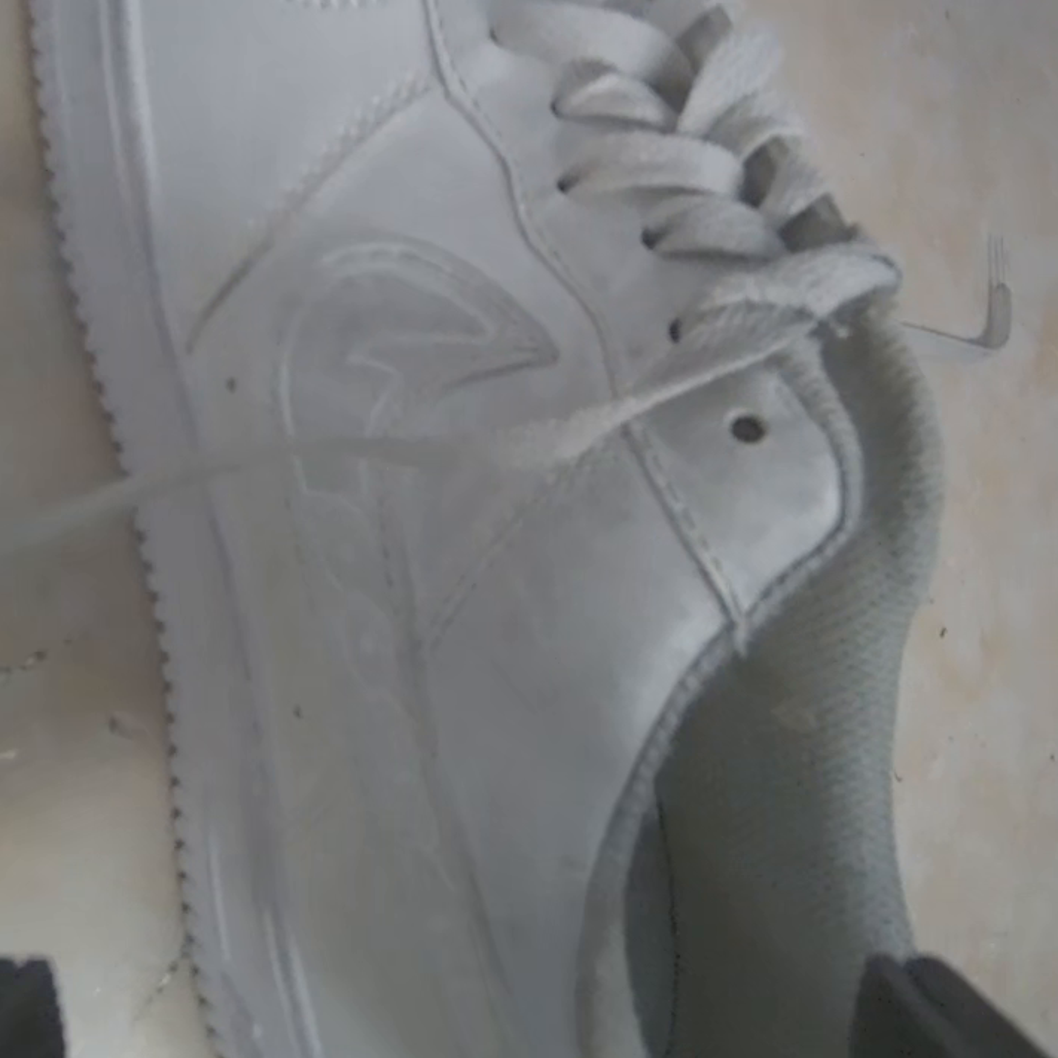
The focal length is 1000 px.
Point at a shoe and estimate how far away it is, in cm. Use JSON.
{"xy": [467, 264], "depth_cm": 13.1}
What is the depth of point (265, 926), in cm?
14.1
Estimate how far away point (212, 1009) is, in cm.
16.0
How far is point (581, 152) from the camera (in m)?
0.135
